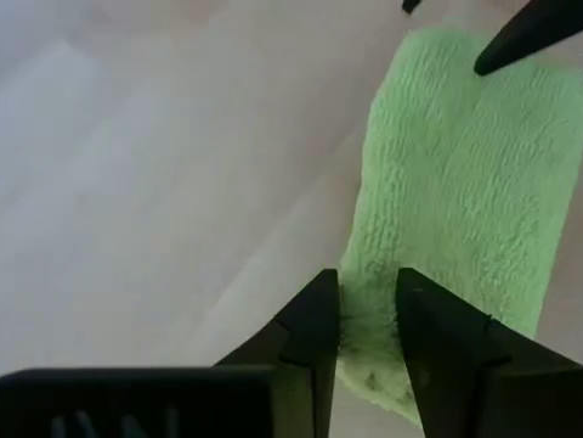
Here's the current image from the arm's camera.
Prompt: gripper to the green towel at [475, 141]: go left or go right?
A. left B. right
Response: B.

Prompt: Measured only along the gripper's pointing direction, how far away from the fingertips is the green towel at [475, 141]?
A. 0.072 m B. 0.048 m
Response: B.

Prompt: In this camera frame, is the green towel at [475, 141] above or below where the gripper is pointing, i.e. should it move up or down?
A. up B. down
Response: A.

